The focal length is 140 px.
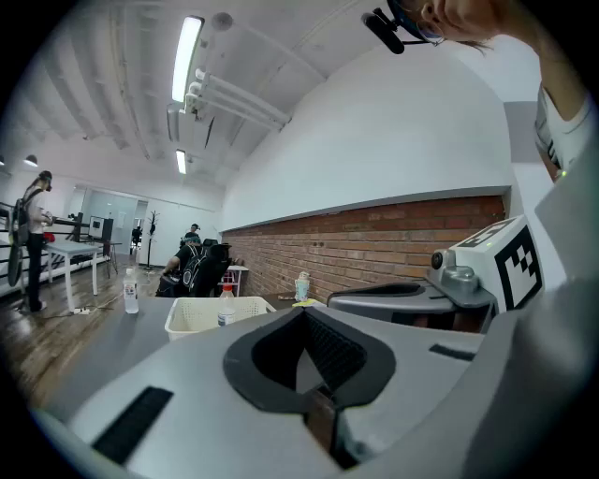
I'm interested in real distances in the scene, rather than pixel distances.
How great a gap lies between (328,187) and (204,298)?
0.941 m

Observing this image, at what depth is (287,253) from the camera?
1395 mm

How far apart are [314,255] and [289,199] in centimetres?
55.6

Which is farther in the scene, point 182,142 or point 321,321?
point 182,142

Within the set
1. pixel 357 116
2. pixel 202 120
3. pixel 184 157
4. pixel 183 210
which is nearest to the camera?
pixel 357 116

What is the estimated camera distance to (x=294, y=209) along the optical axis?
119.0cm

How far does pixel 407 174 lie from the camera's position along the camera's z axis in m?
0.543

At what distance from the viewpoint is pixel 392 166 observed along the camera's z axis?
1.972 feet

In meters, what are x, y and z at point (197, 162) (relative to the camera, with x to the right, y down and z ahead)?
(-2.923, -2.127, 3.185)

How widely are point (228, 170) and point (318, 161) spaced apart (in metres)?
3.689

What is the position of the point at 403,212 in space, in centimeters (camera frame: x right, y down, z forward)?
(55.2, -13.3, 65.5)

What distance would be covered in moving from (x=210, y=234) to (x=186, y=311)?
4.747 metres

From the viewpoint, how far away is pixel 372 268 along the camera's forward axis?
2.458 ft

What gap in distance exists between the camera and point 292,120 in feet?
5.047

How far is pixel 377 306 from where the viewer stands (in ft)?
0.318

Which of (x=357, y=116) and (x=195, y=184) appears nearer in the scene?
(x=357, y=116)

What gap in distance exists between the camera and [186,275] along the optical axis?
129.0cm

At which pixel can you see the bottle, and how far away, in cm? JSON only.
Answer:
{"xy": [226, 306], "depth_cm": 43.4}
